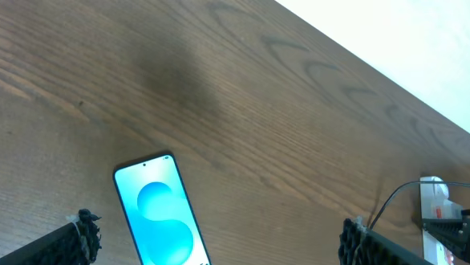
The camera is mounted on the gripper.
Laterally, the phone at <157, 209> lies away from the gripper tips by 0.07 meters left.
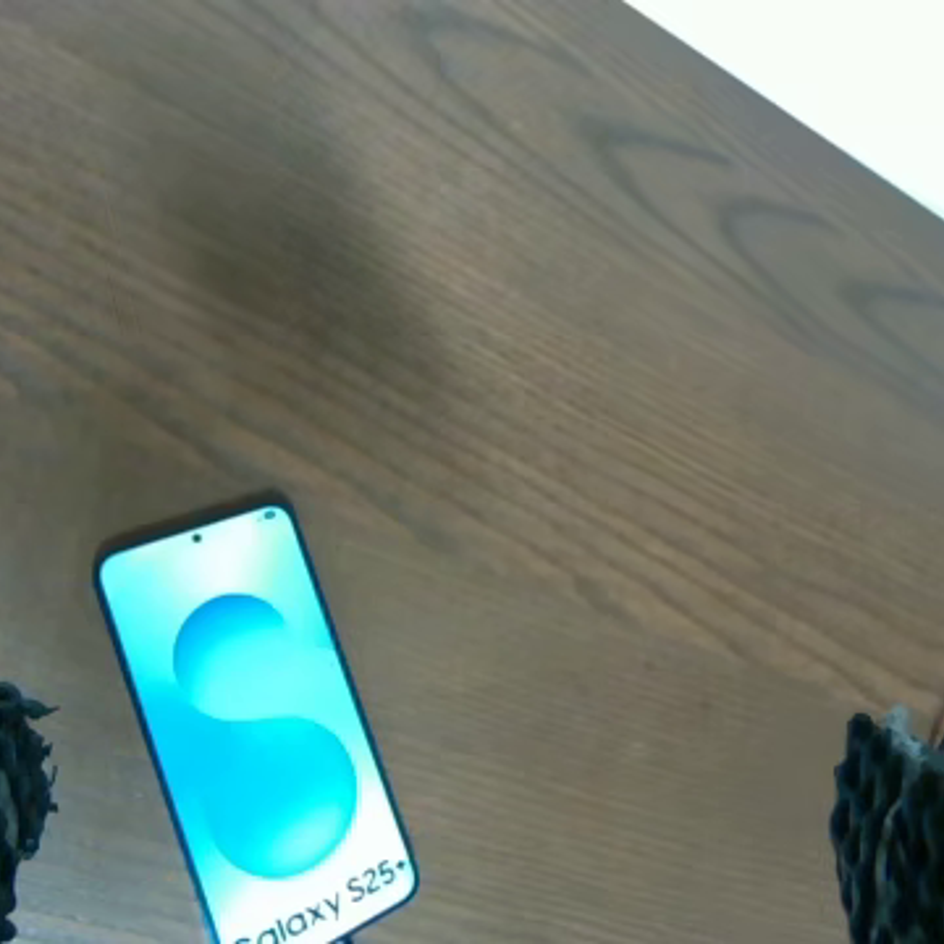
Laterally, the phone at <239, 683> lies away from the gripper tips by 0.07 meters left.
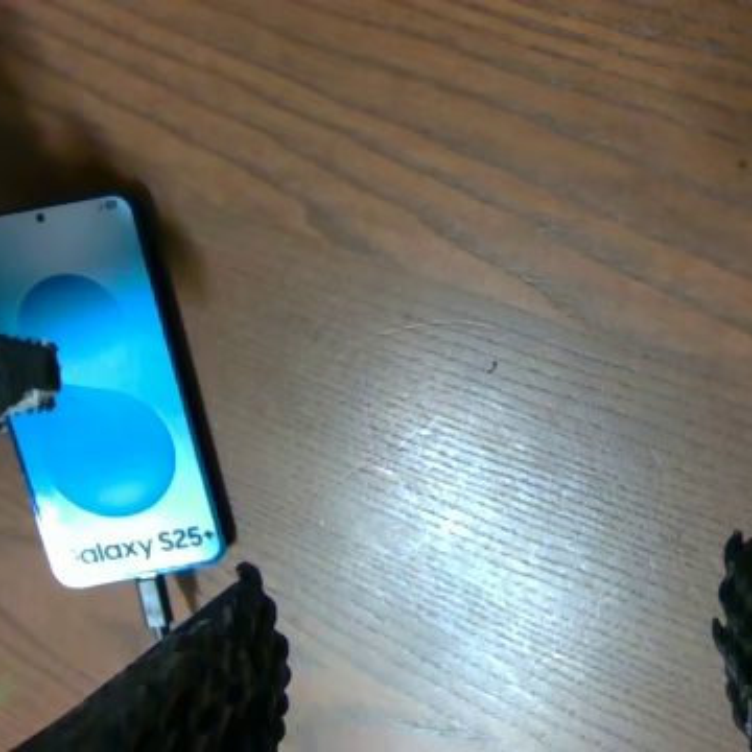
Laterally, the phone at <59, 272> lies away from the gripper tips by 0.16 meters left.
